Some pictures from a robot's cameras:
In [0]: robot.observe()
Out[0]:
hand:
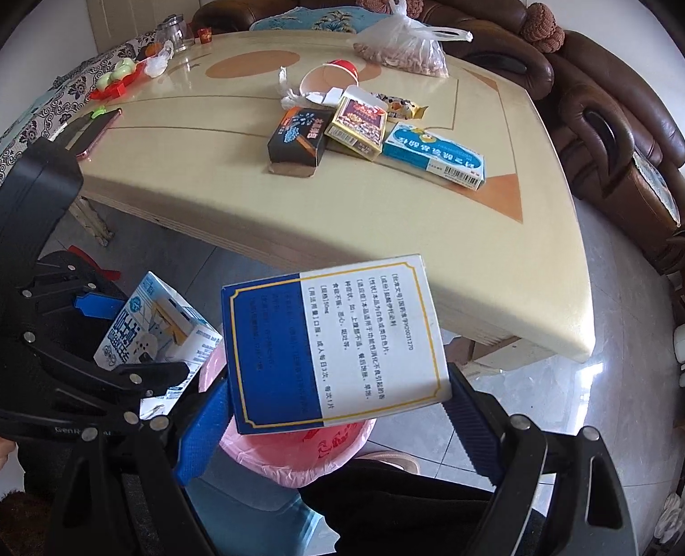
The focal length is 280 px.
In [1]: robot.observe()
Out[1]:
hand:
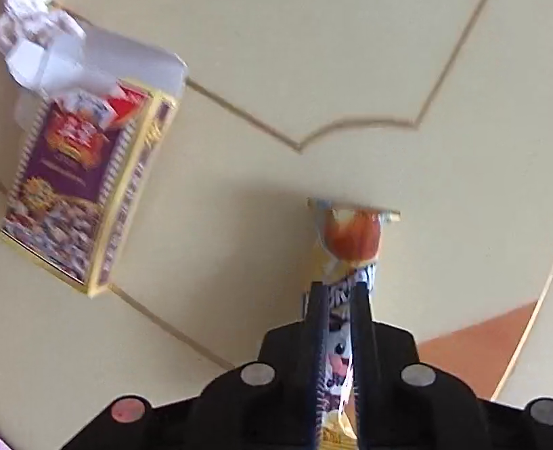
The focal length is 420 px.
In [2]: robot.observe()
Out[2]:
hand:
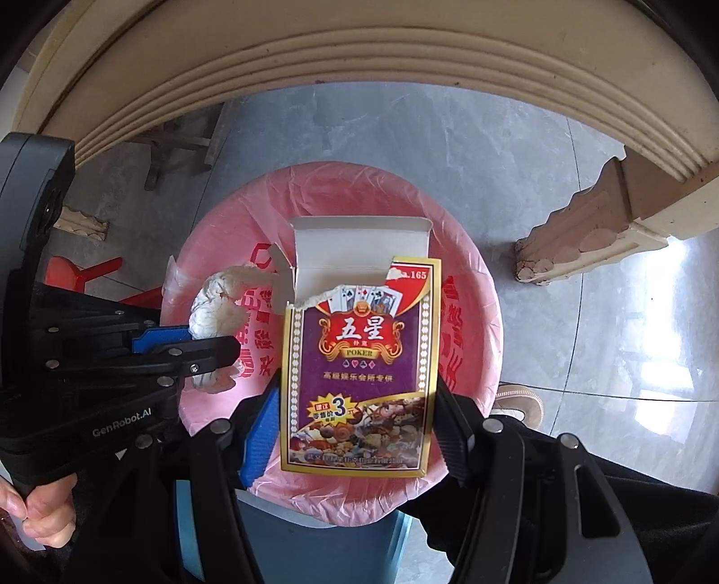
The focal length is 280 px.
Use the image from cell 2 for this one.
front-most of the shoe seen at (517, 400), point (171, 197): The shoe seen at (517, 400).
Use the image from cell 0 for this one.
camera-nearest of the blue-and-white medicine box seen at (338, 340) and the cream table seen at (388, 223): The blue-and-white medicine box.
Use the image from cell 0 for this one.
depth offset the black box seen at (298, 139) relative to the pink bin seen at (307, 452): -127mm.
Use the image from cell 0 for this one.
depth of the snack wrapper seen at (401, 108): 303mm.
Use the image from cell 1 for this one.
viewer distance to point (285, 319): 178mm.
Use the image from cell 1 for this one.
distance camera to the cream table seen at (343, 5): 201mm.
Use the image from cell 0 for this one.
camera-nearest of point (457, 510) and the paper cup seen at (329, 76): Point (457, 510).
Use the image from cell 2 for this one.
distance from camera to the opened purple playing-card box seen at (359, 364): 97mm.
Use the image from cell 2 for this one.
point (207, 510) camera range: 41mm.
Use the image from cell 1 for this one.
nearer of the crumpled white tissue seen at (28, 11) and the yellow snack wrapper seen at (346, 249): The yellow snack wrapper.
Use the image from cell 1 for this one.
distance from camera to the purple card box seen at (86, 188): 156mm.
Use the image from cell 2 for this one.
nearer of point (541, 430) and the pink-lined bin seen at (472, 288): The pink-lined bin seen at (472, 288).
